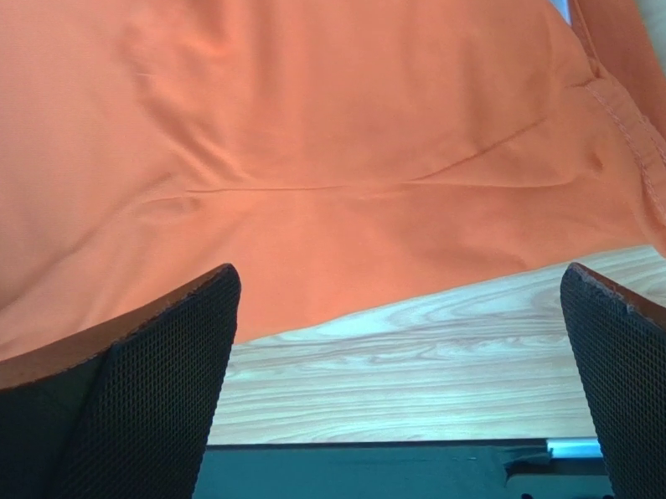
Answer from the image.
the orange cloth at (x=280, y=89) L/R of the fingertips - Left
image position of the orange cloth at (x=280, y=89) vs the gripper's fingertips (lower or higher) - Higher
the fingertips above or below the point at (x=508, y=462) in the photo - Above
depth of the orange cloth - 10 inches
